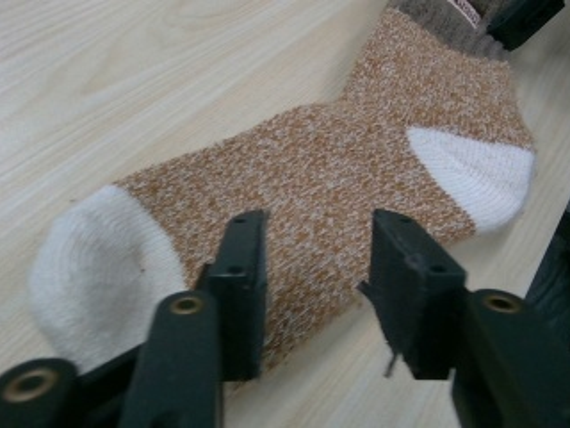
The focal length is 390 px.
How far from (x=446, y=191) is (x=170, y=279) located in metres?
0.131

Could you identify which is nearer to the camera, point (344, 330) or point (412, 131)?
point (344, 330)

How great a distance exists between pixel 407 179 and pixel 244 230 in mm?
118

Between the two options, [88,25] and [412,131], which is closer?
[412,131]

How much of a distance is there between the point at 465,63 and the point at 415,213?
0.116 m

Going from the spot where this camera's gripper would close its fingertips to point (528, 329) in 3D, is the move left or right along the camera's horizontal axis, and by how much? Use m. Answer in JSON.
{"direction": "right", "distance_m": 0.028}

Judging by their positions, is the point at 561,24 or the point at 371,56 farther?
the point at 561,24

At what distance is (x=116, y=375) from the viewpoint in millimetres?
65

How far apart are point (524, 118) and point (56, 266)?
0.273m

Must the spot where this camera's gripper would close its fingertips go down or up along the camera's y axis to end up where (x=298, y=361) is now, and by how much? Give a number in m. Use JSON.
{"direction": "down", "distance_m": 0.052}

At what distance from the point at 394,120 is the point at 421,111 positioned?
1.7 cm

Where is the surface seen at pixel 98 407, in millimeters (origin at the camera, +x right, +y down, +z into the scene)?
(-30, 31, 62)

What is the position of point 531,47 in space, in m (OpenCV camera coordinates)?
(0.188, -0.127, 0.290)

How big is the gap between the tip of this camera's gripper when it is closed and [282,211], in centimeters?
6.0

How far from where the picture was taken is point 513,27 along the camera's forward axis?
23.8 cm

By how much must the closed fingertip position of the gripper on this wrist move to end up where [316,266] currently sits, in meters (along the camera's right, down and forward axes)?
(0.002, 0.014, 0.047)

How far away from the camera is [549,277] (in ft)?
1.016

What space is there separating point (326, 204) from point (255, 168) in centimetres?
3.7

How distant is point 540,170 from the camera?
227 mm

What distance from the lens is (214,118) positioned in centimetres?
21.4

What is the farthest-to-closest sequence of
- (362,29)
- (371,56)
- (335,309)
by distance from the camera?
(362,29)
(371,56)
(335,309)

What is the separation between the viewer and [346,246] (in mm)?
166

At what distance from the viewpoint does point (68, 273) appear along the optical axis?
0.118m

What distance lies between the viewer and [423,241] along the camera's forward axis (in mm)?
85

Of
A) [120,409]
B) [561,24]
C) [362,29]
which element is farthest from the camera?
[561,24]

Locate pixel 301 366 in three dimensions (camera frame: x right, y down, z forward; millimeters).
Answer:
(7, 61, 155)

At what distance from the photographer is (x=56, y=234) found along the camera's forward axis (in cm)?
13.0
